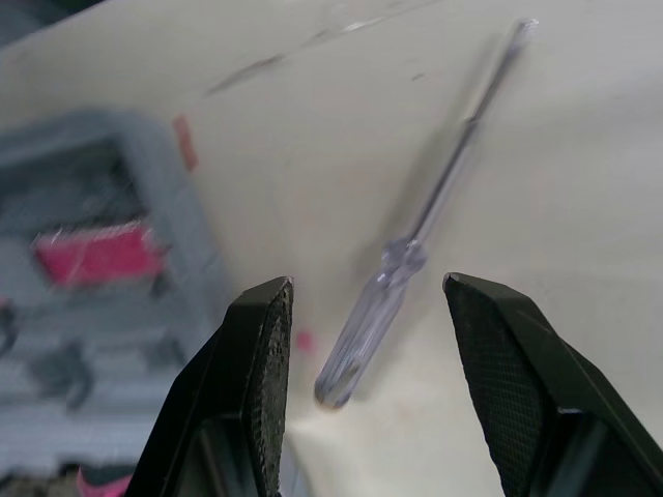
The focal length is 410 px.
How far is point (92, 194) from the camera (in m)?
0.123
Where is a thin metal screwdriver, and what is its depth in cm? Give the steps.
Position in the image: (378, 304)
Endpoints: (322, 403), (534, 20)
Span in the image = √((534 − 322)² + (403 − 20)²) = 438 px
True span ≈ 12.9 cm
Depth = focal length × true span / span in the image = 410 × 12.9 / 438 = 12.1 cm
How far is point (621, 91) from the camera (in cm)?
9.2
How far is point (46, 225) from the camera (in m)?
0.133
